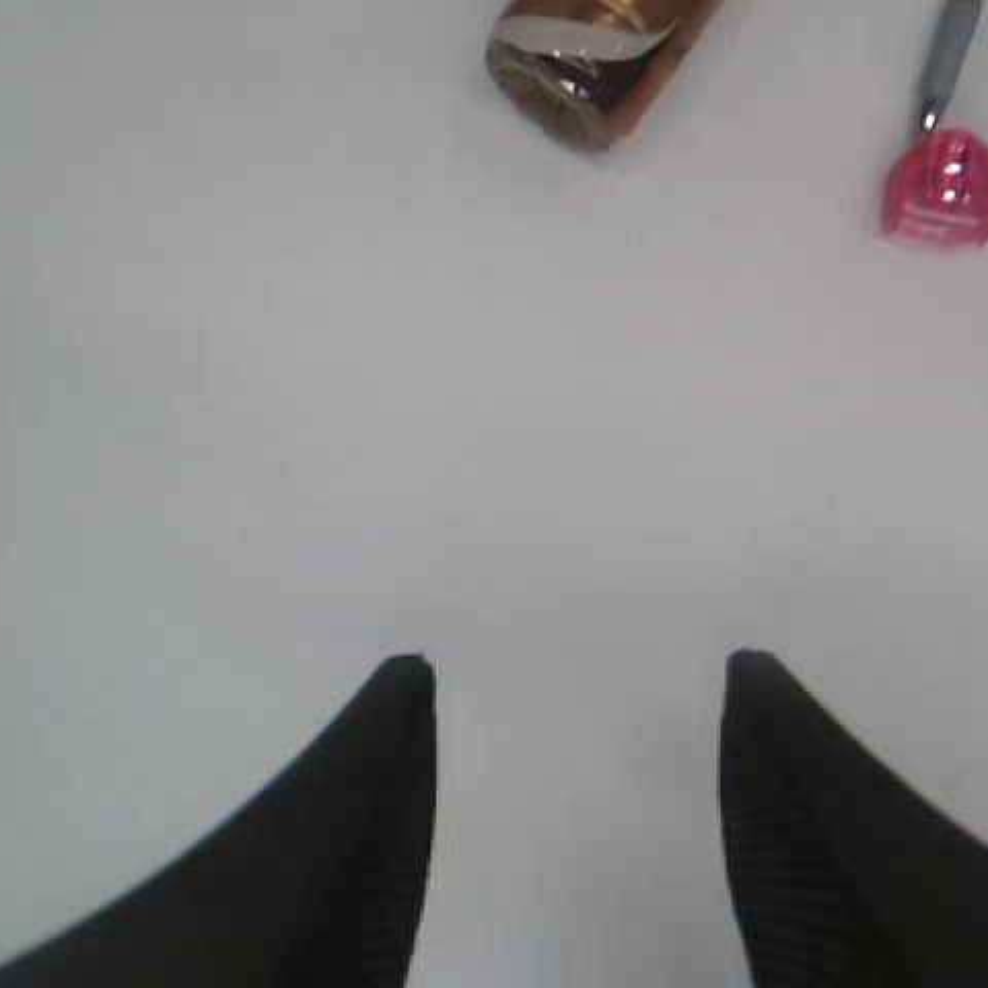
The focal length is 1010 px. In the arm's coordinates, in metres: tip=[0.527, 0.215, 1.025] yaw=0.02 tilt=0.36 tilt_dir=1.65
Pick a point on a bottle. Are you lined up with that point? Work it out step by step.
Bottle: at (585, 66)
Going straight down, the gripper lands at: (584, 537)
Gap right in the image ≈ -0.001 m
Gap up in the image ≈ 0.153 m
Image right, in the arm's axes = (cos(yaw), sin(yaw)) = (cos(0.02), sin(0.02)) = (1.000, 0.020)
Image up, in the arm's axes = (-sin(yaw), cos(yaw)) = (-0.020, 1.000)
Move = gap right * image right + gap up * image up = -0.001 * (1.000, 0.020) + 0.153 * (-0.020, 1.000) = (-0.004, 0.153) m
Target = tip + move = (0.527, 0.215) + (-0.004, 0.153) = (0.523, 0.368) m
Length of the move = sqrt((-0.004)^2 + 0.153^2) = 0.153 m
Lined up (within 0.02 m)? 0.153 >= 0.02, so no
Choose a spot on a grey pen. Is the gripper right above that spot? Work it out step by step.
Grey pen: at (933, 91)
Going straight down, the gripper lands at: (584, 537)
Gap right in the image ≈ 0.123 m
Gap up in the image ≈ 0.163 m
Image right, in the arm's axes = (cos(yaw), sin(yaw)) = (cos(0.02), sin(0.02)) = (1.000, 0.020)
Image up, in the arm's axes = (-sin(yaw), cos(yaw)) = (-0.020, 1.000)
Move = gap right * image right + gap up * image up = 0.123 * (1.000, 0.020) + 0.163 * (-0.020, 1.000) = (0.120, 0.165) m
Target = tip + move = (0.527, 0.215) + (0.120, 0.165) = (0.647, 0.380) m
Length of the move = sqrt(0.120^2 + 0.165^2) = 0.204 m
Lined up (within 0.02 m)? 0.204 >= 0.02, so no
